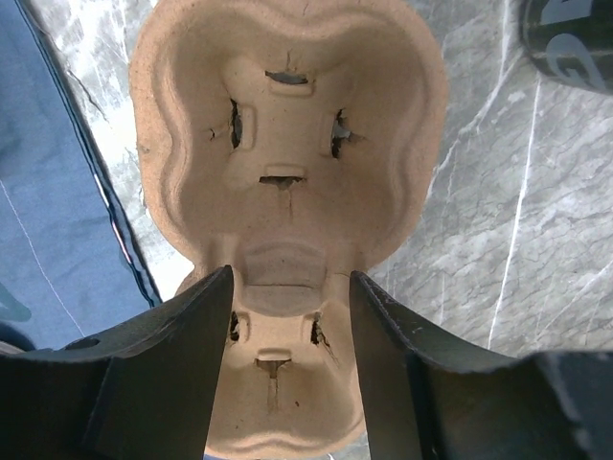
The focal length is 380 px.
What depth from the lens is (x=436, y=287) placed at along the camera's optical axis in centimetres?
24.4

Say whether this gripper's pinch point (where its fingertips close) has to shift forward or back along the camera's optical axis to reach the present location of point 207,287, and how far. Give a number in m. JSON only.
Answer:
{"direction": "back", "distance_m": 0.031}

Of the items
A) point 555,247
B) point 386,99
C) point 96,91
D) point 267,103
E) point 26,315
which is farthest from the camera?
point 555,247

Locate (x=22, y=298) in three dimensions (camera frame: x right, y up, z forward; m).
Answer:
(-0.162, -0.038, 0.212)

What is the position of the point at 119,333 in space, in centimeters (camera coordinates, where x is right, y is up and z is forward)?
(-4.1, -2.2, 8.2)

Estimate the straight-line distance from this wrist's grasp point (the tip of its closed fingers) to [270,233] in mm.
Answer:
19

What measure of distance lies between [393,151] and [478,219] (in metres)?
0.120

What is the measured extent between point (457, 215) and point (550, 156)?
6.1 centimetres

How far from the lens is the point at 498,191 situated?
22.0cm

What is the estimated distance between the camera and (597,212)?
232mm

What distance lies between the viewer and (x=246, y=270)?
14.8cm

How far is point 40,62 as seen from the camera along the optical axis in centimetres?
16.9

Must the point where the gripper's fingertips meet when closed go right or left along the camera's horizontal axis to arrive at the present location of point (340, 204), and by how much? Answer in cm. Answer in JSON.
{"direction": "right", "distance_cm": 2.1}

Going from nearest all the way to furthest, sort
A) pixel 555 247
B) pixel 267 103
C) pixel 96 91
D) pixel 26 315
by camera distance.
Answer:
pixel 267 103 < pixel 96 91 < pixel 26 315 < pixel 555 247

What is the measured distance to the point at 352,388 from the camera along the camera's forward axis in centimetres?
19.5

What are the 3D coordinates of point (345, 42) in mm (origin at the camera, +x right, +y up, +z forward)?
(13, 63, 123)

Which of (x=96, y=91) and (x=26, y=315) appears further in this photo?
(x=26, y=315)

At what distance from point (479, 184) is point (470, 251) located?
1.73 inches

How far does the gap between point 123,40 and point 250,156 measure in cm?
8.1

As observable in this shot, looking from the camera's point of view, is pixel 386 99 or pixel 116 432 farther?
pixel 386 99

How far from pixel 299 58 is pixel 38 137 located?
0.137 m

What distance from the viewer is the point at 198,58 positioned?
0.412 ft

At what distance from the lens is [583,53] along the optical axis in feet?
0.466

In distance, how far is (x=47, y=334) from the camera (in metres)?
0.225

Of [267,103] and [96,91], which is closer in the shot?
[267,103]

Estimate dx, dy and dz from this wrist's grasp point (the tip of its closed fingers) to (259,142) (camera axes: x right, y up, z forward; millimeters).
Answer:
(-14, 57, 16)
